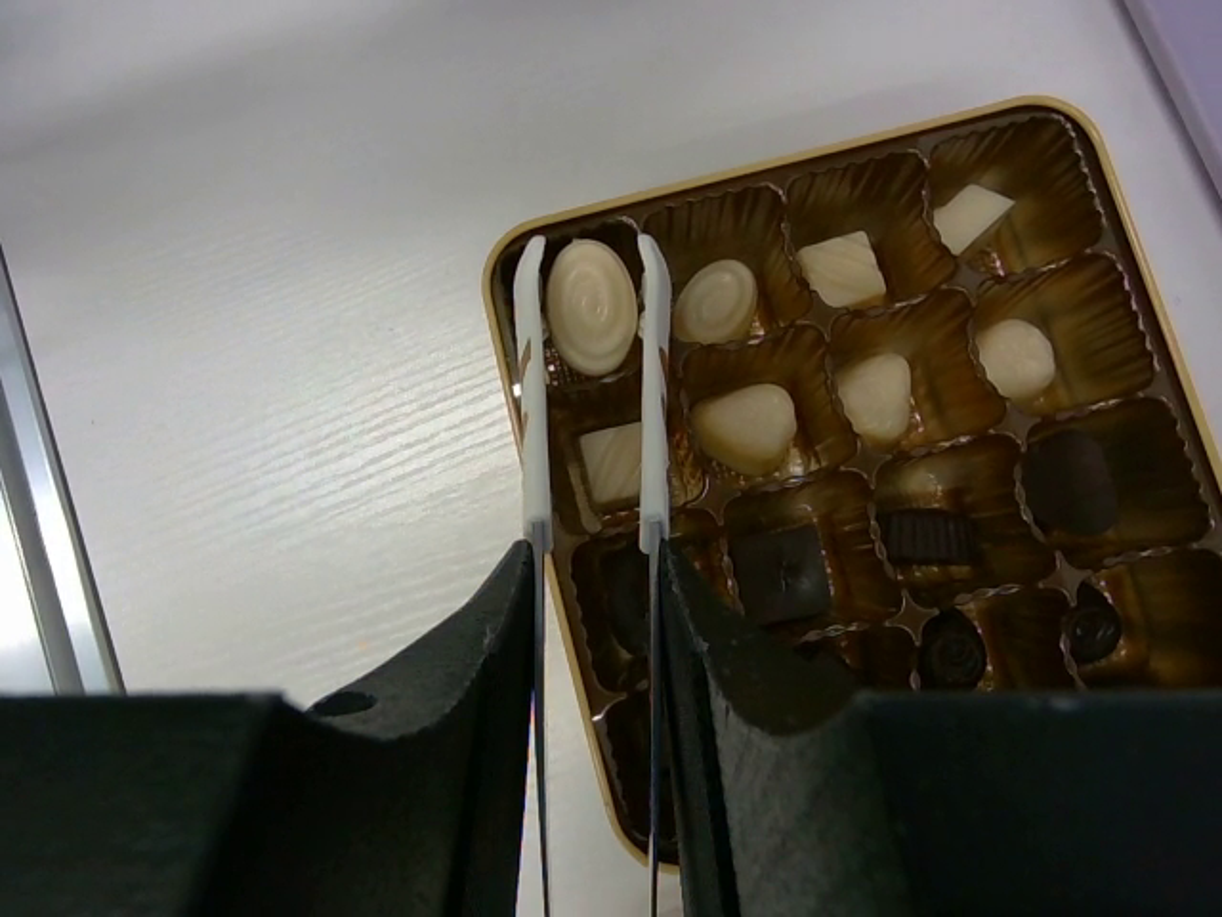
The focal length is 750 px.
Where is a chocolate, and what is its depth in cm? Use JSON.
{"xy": [778, 564], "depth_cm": 20.6}
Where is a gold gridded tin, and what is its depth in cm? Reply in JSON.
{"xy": [1062, 268], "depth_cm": 21.7}
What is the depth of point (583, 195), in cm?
27.1
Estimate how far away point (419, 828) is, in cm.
5.3
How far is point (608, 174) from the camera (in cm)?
27.2
